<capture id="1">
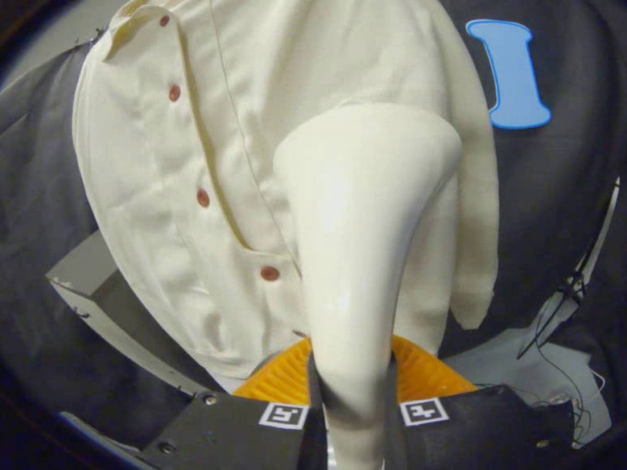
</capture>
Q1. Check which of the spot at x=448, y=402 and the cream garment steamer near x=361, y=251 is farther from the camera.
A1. the cream garment steamer near x=361, y=251

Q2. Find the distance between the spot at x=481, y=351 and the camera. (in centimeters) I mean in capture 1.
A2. 88.0 cm

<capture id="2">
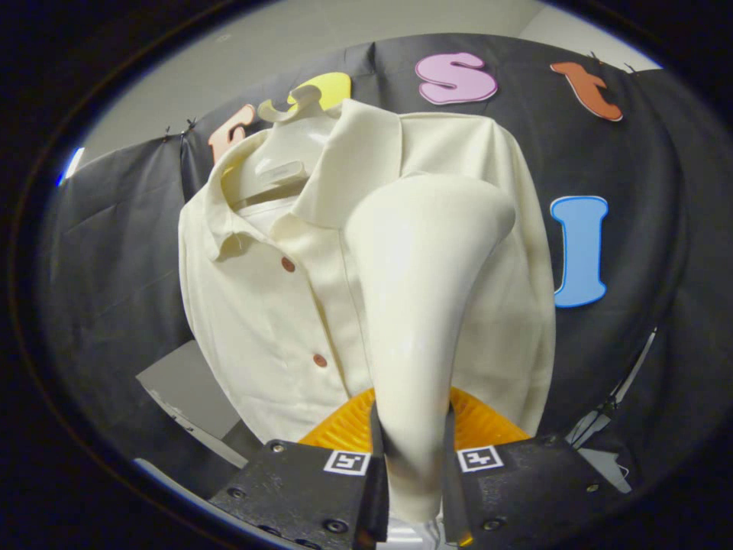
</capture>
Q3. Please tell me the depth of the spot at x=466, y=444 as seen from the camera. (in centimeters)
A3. 6.7 cm

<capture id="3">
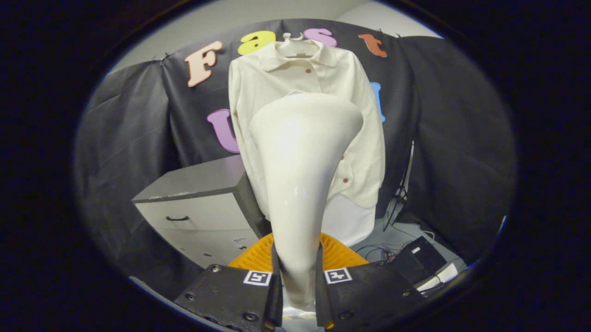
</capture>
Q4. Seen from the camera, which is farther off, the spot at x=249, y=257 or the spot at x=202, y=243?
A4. the spot at x=202, y=243

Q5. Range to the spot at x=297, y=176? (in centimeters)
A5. 9.7 cm

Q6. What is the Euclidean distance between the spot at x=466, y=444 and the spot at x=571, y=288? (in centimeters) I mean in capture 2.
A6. 56.3 cm

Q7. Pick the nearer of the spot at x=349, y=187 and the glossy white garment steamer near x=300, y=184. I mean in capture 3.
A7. the glossy white garment steamer near x=300, y=184

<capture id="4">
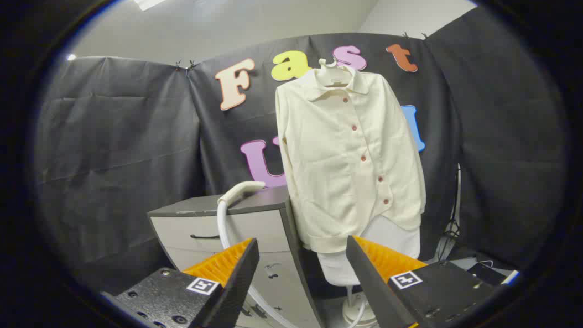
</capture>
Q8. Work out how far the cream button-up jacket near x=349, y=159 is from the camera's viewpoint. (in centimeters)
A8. 48.6 cm

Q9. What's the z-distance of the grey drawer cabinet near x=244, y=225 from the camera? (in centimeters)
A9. 45.6 cm

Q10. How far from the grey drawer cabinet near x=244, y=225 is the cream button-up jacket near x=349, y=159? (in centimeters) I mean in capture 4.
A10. 35.8 cm

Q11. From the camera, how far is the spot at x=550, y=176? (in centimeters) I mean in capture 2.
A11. 40.1 cm

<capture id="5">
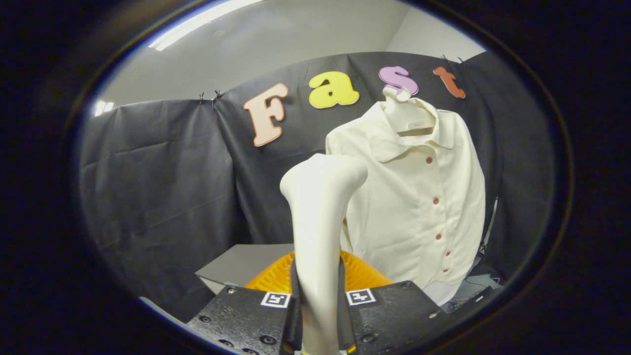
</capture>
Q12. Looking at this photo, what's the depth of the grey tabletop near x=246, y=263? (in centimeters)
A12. 48.0 cm

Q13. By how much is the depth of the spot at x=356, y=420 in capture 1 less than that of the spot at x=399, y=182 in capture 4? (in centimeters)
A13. 36.9 cm

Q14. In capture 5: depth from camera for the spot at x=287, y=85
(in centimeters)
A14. 67.7 cm

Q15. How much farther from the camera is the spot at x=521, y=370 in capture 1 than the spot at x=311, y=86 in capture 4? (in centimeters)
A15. 20.0 cm

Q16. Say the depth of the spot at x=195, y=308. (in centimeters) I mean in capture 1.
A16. 26.3 cm

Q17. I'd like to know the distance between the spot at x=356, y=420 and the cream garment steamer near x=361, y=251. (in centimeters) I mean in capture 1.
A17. 9.1 cm

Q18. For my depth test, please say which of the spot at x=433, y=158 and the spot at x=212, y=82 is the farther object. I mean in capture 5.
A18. the spot at x=212, y=82

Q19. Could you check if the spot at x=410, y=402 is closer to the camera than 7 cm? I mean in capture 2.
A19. nope

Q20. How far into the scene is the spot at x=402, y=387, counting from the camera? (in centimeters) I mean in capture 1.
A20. 8.1 cm

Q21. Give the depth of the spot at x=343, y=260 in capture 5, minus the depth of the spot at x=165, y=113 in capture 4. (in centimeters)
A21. -66.9 cm

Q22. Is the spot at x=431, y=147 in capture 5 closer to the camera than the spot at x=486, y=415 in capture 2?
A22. nope

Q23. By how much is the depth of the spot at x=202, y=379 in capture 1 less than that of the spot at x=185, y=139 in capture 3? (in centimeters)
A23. 20.3 cm

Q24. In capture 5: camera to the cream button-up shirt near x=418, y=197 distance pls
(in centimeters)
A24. 28.5 cm

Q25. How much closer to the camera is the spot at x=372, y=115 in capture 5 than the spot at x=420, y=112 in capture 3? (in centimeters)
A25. 43.2 cm

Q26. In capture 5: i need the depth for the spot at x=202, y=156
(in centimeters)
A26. 63.9 cm

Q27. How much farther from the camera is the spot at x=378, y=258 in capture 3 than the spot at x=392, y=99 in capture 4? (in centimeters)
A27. 41.7 cm

